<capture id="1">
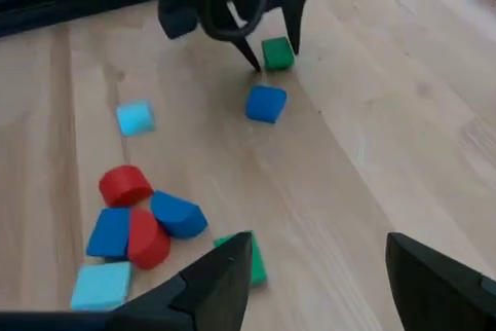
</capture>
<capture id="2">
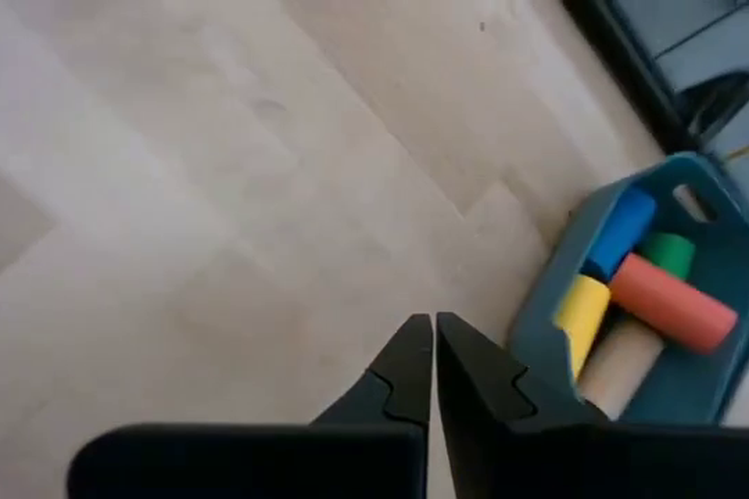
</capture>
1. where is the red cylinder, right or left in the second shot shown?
right
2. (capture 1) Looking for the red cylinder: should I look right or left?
left
